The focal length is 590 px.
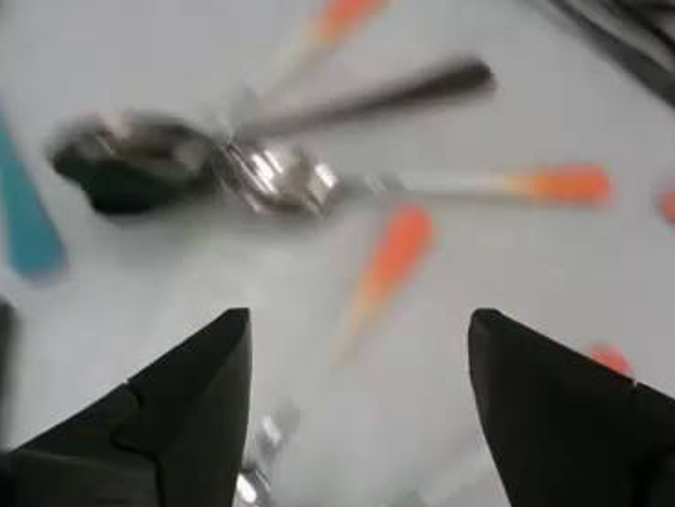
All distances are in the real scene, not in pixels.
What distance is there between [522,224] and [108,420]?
0.22m

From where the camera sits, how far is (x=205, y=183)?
21.8 cm

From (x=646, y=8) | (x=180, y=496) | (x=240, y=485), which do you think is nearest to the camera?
(x=180, y=496)

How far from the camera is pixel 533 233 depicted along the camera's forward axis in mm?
256

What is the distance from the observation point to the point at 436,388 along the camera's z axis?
0.22m

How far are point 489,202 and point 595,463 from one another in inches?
7.87

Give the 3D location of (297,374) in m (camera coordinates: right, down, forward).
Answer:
(-0.015, 0.044, 0.219)

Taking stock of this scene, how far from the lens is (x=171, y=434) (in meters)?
0.06

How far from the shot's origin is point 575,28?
12.24 inches

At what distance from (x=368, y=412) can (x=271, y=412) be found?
3.5cm

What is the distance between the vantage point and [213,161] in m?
0.23

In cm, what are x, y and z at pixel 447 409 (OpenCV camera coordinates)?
(4.0, 5.7, 22.1)

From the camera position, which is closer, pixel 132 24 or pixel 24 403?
pixel 24 403

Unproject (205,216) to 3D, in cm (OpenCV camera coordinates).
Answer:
(-5.4, -1.5, 24.2)

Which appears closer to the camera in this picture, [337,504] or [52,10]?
[337,504]

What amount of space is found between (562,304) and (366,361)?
3.32 inches

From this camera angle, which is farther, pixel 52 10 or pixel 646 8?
pixel 646 8

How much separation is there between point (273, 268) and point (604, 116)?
0.18m

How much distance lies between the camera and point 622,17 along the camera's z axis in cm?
31.2

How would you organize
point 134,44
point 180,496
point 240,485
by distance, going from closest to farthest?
1. point 180,496
2. point 240,485
3. point 134,44

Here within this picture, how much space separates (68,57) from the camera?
268 millimetres

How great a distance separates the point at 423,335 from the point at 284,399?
59 mm

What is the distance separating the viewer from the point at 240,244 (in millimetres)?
238
